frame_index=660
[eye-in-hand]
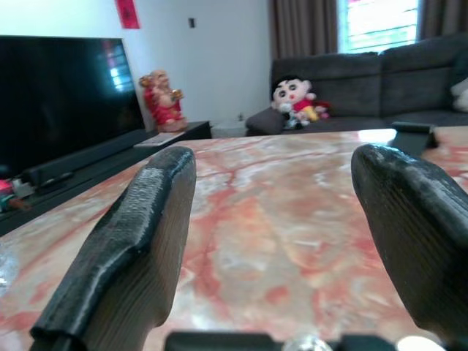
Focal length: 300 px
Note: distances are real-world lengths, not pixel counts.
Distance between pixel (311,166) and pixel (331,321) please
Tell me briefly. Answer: Roughly 15.1 in.
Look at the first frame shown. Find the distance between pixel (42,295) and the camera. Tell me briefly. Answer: 14.1 in or so.
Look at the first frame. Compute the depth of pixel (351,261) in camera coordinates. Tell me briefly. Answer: Around 12.8 in.
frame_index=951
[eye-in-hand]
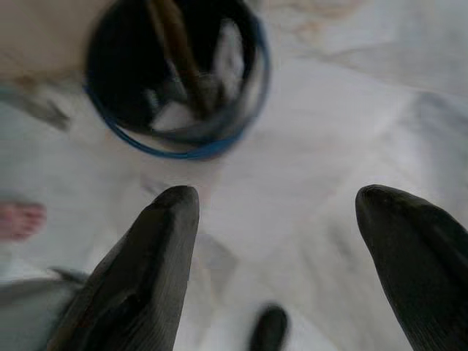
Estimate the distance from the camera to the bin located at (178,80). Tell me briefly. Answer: Roughly 21.6 in.
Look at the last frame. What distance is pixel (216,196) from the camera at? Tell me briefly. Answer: 27.7 in.
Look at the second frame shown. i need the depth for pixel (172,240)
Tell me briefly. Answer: 2.7 in or so.
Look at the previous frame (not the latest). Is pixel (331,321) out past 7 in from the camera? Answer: yes
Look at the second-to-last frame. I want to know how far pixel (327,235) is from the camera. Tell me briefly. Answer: I'd estimate 14.7 in.
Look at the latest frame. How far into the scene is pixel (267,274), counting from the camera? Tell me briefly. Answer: Approximately 25.4 in.
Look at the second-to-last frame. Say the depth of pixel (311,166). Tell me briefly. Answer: Roughly 23.9 in.
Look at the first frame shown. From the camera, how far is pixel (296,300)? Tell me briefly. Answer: Roughly 11.2 in from the viewpoint.
